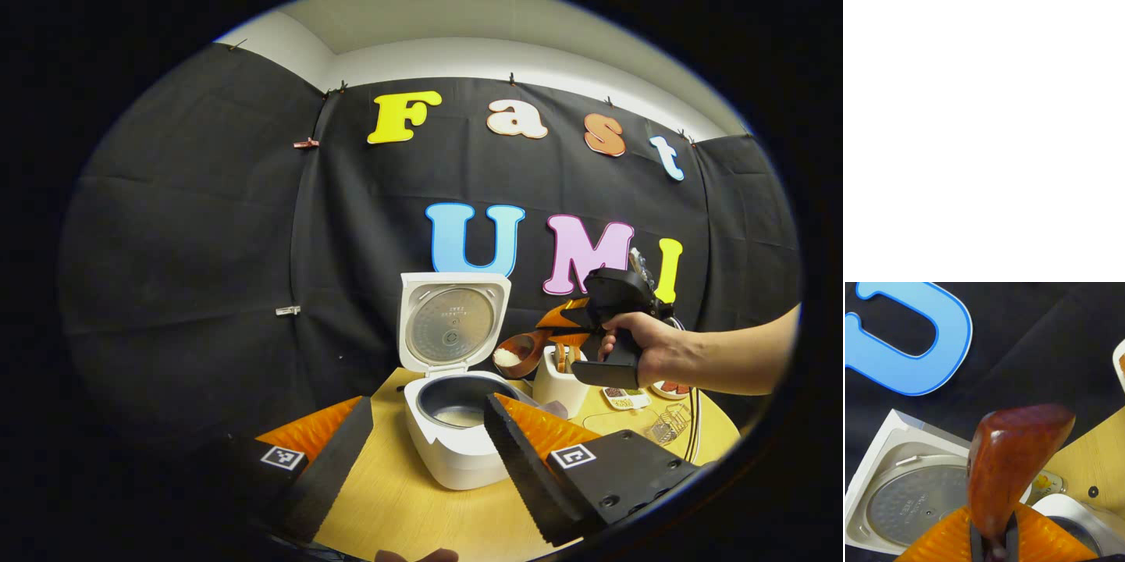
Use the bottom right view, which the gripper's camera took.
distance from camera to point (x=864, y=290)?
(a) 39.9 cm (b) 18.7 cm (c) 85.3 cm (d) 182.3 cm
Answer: a
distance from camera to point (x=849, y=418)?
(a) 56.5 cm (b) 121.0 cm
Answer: a
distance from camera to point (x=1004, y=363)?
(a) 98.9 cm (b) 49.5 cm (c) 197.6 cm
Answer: b
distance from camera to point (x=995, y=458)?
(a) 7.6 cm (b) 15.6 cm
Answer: a
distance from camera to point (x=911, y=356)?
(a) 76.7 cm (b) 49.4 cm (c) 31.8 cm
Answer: b
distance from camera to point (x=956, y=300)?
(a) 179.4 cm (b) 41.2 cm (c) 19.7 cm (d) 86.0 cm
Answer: b
